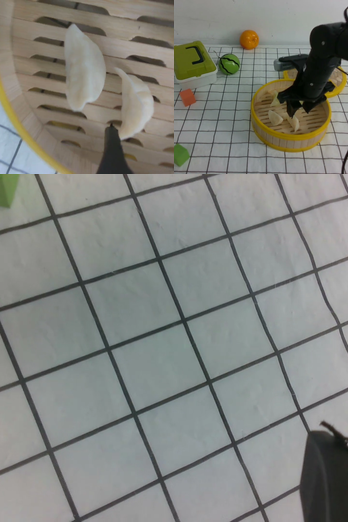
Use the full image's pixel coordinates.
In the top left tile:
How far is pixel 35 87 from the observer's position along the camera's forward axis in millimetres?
184

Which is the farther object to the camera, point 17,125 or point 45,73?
point 45,73

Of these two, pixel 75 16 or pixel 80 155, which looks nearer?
pixel 75 16

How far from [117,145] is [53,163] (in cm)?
8.8

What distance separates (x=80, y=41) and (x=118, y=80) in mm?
46

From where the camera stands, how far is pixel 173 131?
7.44 inches

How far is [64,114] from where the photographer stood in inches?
7.45

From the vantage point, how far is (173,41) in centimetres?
16.8

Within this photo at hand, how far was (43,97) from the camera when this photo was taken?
185 mm

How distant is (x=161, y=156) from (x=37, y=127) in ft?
0.36

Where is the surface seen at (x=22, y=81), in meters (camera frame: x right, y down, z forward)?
(-0.054, -0.005, 0.180)

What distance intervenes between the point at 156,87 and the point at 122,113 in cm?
3.3

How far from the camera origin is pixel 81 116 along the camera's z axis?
19.1 centimetres

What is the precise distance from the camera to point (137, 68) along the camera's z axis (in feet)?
0.58

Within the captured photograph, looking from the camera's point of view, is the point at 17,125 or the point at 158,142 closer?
the point at 17,125

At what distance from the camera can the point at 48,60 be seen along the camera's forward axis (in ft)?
0.59

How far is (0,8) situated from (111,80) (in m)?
0.10

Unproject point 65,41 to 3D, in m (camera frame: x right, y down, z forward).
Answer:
(-0.016, -0.035, 0.167)

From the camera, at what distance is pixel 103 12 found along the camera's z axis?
0.17m

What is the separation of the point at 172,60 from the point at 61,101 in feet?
0.31

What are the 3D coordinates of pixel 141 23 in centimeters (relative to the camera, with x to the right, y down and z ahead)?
(3.9, -4.7, 16.5)
